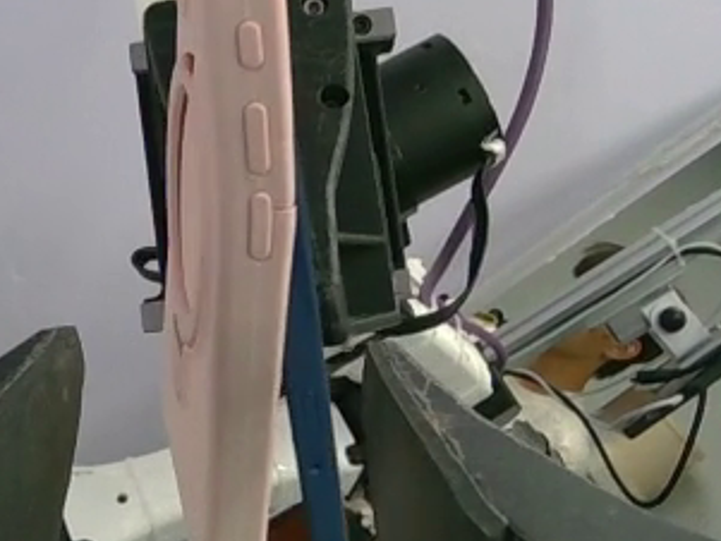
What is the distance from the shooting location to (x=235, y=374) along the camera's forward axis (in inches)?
5.86

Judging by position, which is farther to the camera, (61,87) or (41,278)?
(41,278)

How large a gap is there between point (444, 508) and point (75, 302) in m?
0.793

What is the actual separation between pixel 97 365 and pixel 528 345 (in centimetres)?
39.8

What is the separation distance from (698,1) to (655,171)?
0.163 meters

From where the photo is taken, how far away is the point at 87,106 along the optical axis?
767 mm

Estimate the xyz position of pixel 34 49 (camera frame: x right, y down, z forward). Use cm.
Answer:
(-26.4, -18.0, 73.5)

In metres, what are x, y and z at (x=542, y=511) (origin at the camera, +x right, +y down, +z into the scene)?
(0.015, 0.021, 0.084)

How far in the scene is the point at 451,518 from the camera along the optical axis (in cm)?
8.6

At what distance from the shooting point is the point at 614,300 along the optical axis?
34.40 inches

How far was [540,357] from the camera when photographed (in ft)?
3.034

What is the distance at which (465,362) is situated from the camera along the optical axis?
22.13 inches

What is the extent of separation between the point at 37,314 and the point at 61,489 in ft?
2.414

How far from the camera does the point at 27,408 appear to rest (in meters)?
0.115

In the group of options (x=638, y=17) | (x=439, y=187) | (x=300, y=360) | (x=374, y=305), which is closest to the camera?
(x=300, y=360)

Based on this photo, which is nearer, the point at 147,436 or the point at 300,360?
the point at 300,360

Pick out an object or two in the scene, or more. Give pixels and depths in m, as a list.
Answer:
- case (219, 142): 0.131 m

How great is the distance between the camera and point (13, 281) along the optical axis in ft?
2.658
